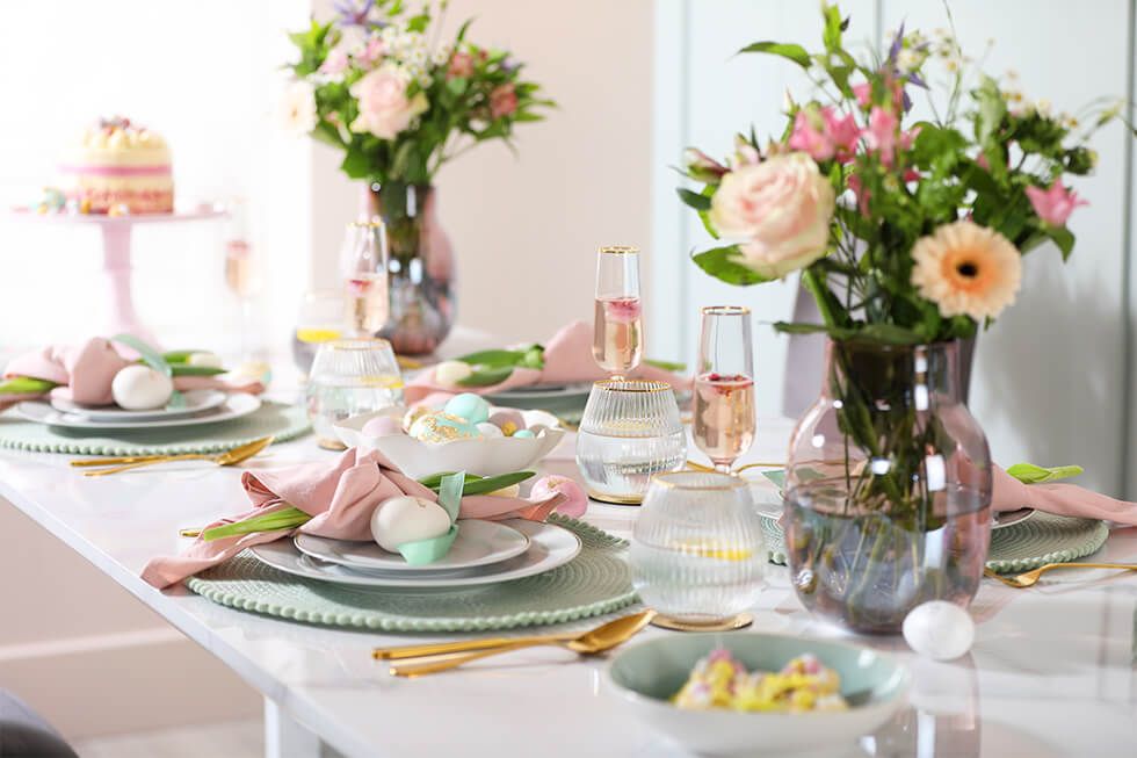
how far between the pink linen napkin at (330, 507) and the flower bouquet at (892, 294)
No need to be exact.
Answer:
about 0.5 m
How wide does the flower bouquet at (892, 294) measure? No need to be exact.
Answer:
about 0.3 m
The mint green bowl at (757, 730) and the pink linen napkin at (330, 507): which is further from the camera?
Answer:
the pink linen napkin
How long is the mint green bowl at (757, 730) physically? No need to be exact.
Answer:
about 0.2 m
